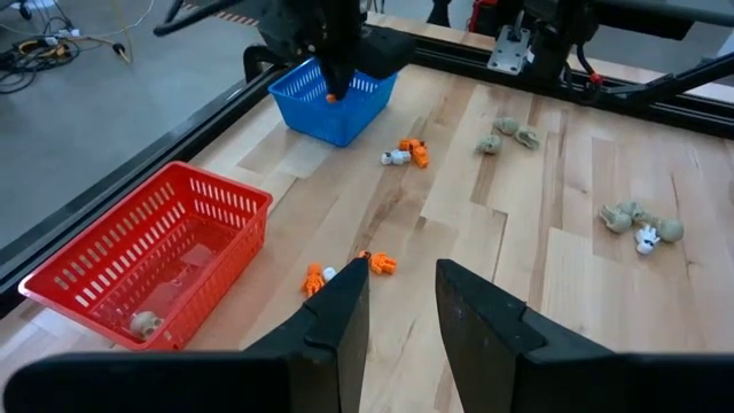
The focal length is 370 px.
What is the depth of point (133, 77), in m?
2.16
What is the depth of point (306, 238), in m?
0.36
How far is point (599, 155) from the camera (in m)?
0.48
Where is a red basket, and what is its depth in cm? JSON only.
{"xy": [156, 259], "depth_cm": 33.9}
